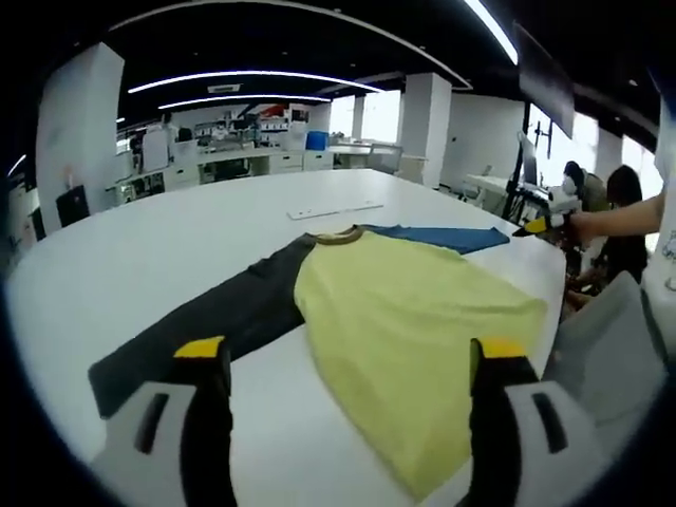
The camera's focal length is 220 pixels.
In the real scene, the wide white bench located at column 158, row 254 and the long-sleeved cloth garment located at column 412, row 327 are separated by 0.5 metres, point to point.
In this photo, of the long-sleeved cloth garment located at column 412, row 327 and the wide white bench located at column 158, row 254, the one closer to the camera is the long-sleeved cloth garment.
The direct distance between the thin white strip located at column 335, row 209 and pixel column 470, row 102 works out to 5.6 metres.
The distance separating pixel column 241, row 164 and pixel column 504, row 346 is roughly 3.5 metres.
